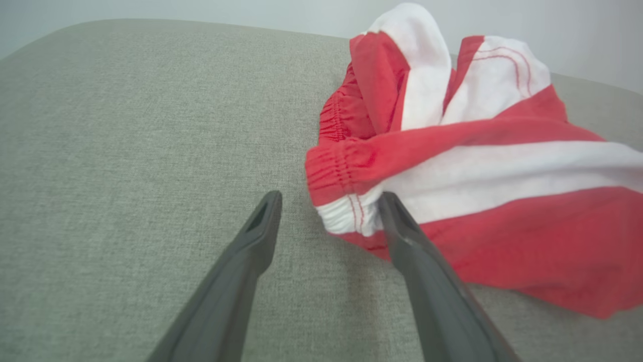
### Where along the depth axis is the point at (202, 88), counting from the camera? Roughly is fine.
~20 cm

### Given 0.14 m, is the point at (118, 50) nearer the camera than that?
no

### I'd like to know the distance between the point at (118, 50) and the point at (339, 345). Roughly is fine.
~32 cm

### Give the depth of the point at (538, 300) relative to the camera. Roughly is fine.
~13 cm

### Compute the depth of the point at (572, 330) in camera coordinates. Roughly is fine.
~12 cm

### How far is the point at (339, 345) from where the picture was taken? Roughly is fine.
~11 cm

